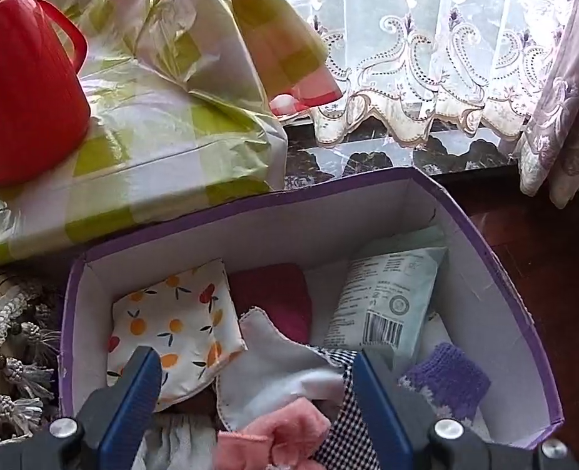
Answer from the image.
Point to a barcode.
x=381, y=329
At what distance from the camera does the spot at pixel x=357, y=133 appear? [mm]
Maybe 1093 millimeters.
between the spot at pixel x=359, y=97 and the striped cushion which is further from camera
The camera can't see the striped cushion from here.
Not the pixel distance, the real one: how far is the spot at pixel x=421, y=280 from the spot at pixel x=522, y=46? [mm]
928 millimeters
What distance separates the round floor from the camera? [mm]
I don't see any round floor in this image.
